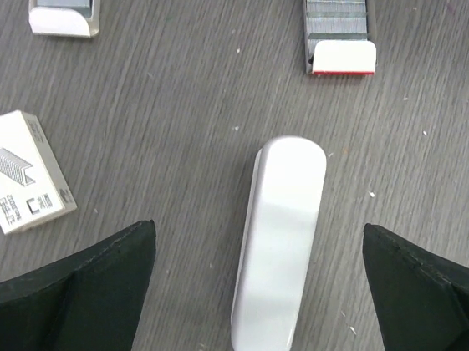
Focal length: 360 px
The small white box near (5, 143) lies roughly 13.2 centimetres from the fingertips.
